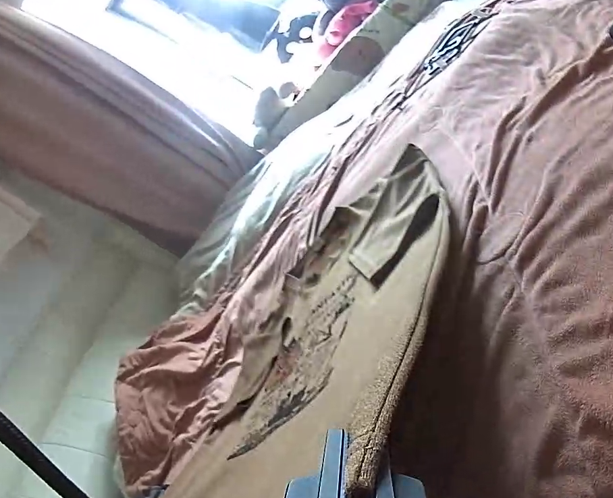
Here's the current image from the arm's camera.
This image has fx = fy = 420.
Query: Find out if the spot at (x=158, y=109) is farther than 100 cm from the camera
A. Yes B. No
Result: A
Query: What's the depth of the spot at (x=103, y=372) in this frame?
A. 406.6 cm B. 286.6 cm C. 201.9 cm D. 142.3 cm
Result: D
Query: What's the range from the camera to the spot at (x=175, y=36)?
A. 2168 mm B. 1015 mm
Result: A
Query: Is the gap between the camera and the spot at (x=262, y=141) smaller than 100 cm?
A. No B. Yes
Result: A
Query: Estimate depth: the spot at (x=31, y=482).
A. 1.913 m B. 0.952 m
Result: B
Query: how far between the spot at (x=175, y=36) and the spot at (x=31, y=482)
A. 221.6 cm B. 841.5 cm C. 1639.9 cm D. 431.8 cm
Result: A
